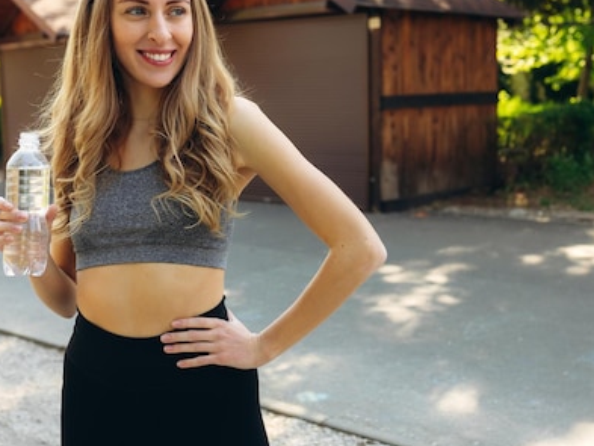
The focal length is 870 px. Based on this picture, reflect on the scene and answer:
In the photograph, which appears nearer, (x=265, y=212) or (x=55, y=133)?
(x=55, y=133)

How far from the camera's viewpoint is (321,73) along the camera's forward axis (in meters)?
12.3

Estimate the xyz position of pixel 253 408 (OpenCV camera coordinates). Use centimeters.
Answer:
(-10, 42, 202)

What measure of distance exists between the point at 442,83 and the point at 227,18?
11.7 ft

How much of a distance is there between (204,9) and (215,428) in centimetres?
96

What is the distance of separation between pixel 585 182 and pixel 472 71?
7.74 feet

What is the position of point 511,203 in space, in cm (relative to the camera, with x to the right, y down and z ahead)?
(303, -28, 1214)

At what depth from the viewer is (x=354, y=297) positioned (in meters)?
7.19

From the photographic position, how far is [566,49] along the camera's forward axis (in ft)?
56.6

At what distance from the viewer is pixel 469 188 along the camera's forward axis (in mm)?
12978

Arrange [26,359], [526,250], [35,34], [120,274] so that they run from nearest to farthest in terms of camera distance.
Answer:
[120,274], [26,359], [526,250], [35,34]

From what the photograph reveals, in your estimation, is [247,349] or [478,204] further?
[478,204]

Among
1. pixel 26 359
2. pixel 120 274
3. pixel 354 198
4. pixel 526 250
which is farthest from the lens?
pixel 354 198

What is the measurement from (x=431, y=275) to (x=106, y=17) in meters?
6.18

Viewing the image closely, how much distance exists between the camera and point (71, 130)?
2.12 metres

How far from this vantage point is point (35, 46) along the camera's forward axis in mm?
16996

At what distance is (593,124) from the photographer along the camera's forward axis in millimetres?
14284

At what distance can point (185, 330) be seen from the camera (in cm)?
195

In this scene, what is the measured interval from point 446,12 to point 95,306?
10789mm

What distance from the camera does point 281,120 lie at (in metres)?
13.1

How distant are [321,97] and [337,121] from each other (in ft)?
1.54

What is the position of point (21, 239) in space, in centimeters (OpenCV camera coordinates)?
(-64, 4, 208)

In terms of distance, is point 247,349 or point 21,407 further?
point 21,407
